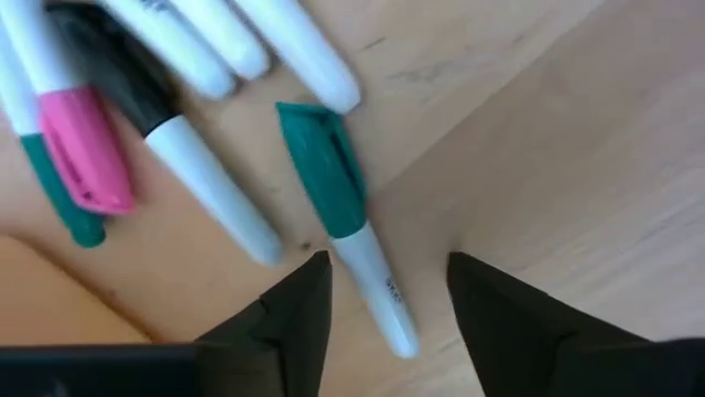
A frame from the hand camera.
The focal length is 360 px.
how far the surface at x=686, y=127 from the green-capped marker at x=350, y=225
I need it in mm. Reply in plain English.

About 83 mm, straight-line.

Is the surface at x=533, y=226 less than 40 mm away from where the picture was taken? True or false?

false

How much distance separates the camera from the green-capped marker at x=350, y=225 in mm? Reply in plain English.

The camera is 99 mm from the green-capped marker at x=350, y=225.

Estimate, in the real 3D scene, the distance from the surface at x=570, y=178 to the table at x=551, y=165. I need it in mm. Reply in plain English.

Around 6 mm, point to point.

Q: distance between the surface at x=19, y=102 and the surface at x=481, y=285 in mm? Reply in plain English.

I get 131 mm.

